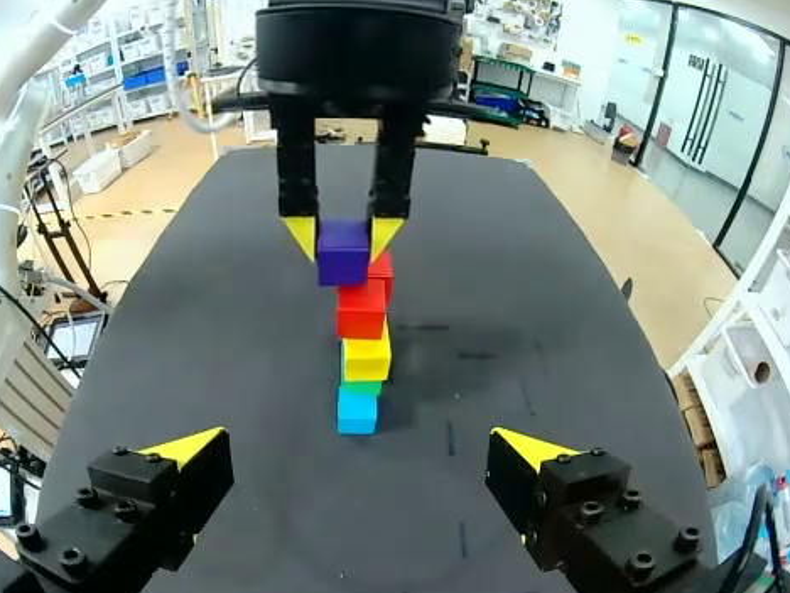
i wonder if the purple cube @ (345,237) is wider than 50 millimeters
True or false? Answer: False.
